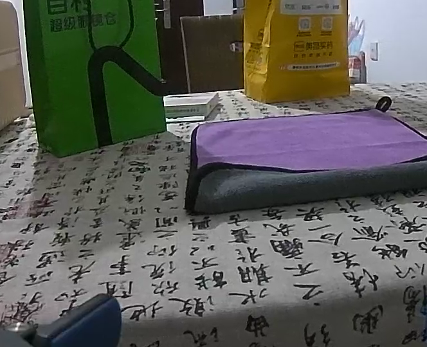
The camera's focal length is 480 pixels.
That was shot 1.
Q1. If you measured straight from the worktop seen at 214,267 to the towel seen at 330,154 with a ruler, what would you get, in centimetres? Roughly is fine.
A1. 26 cm

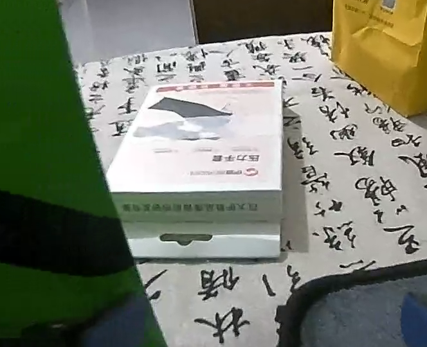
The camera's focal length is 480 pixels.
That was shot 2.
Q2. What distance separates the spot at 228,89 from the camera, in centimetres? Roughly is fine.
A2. 33 cm

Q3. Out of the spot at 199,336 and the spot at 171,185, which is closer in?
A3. the spot at 199,336

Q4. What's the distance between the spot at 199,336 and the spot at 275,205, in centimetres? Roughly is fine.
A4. 8 cm

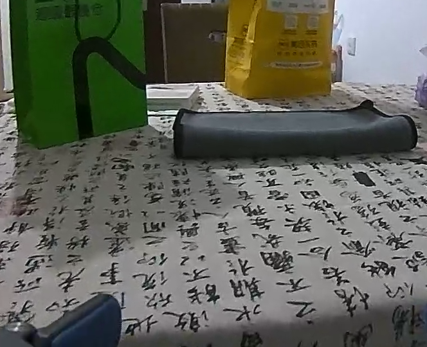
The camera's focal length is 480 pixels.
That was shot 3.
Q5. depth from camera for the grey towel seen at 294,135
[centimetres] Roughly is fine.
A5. 55 cm

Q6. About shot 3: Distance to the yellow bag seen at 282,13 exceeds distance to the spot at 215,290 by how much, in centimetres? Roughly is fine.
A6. 49 cm

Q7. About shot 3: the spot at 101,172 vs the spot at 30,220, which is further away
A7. the spot at 101,172

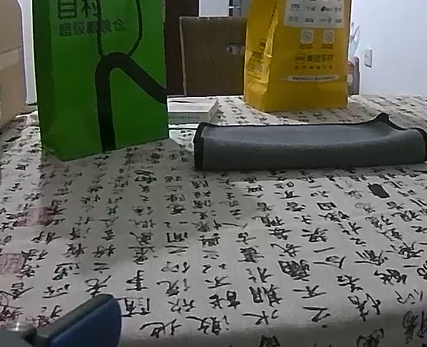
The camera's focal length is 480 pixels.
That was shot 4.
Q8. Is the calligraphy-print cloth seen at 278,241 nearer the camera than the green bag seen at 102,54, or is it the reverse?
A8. the calligraphy-print cloth

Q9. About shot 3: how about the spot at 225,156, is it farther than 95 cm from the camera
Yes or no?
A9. no

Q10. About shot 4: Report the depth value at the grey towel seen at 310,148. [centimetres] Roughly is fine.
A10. 57 cm

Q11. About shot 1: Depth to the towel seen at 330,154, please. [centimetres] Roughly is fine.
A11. 52 cm

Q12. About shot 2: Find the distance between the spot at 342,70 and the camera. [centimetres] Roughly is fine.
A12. 39 cm

